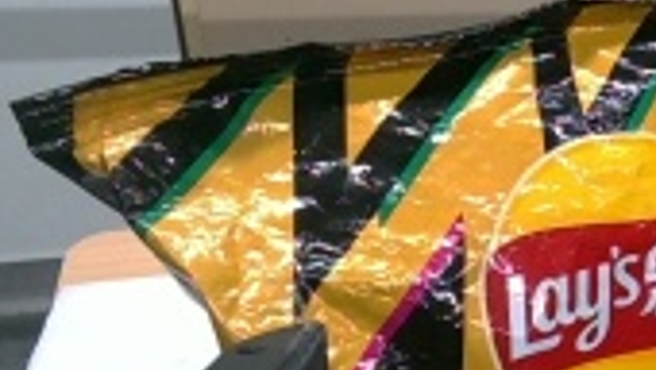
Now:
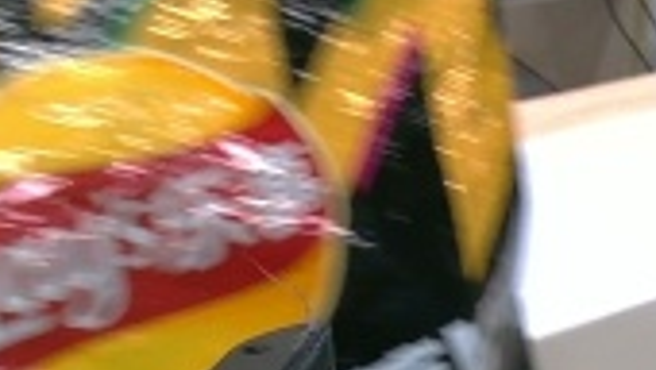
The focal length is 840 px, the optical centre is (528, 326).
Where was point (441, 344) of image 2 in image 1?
out of view
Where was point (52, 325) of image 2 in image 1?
[561, 345]
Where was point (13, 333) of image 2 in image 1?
[537, 348]
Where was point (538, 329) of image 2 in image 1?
out of view
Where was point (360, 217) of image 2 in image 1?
out of view
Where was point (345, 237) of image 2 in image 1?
out of view
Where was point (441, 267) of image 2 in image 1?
out of view
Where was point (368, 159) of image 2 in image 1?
out of view
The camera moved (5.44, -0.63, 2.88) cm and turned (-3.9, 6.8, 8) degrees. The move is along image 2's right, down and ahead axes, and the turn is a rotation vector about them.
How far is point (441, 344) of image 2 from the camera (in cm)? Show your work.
In image 1: out of view, so can't triangulate
Depth ≈ 14.8 cm
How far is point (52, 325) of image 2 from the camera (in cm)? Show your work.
In image 1: (561, 345)
Lens distortion: small
With the camera's turn undone = (561, 345) rotated by (3.9, -6.8, -8) degrees = (460, 290)
Disparity in x = 460 − 52 = 408 px
Pixels from centre = 460 − 528 = -68 px
Depth = (focal length × move right − pixels from centre × move ahead) ÷ disparity = (840 × 5.44 − (-68) × 2.88) ÷ 408 = (4569.6 − (-195.84)) ÷ 408 = 4765.44 ÷ 408 = 11.7 cm
